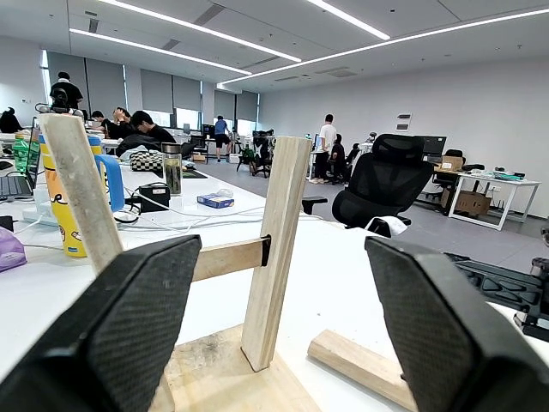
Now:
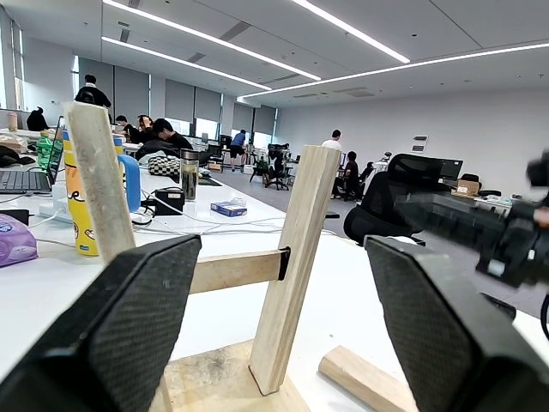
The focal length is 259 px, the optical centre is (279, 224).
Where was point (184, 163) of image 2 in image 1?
[167, 157]
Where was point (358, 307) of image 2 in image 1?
[344, 286]
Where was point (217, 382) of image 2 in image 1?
[212, 364]
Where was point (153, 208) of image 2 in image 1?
[138, 205]
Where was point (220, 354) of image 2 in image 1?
[213, 338]
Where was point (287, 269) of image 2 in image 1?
[269, 256]
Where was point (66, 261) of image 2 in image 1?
[56, 264]
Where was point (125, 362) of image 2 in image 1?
on the gripper
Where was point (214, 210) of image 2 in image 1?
[201, 203]
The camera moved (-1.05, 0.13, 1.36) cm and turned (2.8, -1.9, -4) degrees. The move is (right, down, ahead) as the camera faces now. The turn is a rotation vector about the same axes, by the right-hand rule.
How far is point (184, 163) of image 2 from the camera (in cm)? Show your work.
Same point in image 1: (167, 157)
Lens distortion: small
With the camera's turn undone = (167, 157) rotated by (-2.8, 1.9, 4) degrees = (183, 164)
Shift in x = 183 − 184 = -1 px, too small to triangulate
Depth ≈ 93.0 cm
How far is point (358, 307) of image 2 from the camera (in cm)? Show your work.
Same point in image 1: (344, 286)
Lens distortion: small
With the camera's turn undone = (344, 286) rotated by (-2.8, 1.9, 4) degrees = (349, 305)
Shift in x = 349 − 358 = -9 px, too small to triangulate
Depth ≈ 42.4 cm
